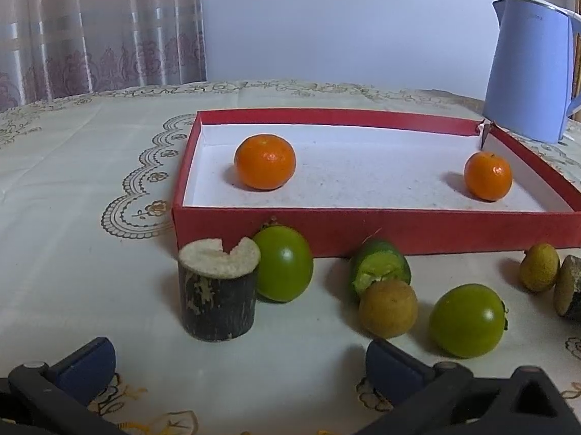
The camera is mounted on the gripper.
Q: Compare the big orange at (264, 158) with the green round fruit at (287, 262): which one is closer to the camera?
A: The green round fruit
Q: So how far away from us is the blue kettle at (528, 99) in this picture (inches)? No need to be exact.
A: Roughly 17in
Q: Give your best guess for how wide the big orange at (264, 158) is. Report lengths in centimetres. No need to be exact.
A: Roughly 4cm
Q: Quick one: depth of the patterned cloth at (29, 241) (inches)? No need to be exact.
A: Roughly 9in
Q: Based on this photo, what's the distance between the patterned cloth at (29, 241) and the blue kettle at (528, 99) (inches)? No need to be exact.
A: Roughly 25in
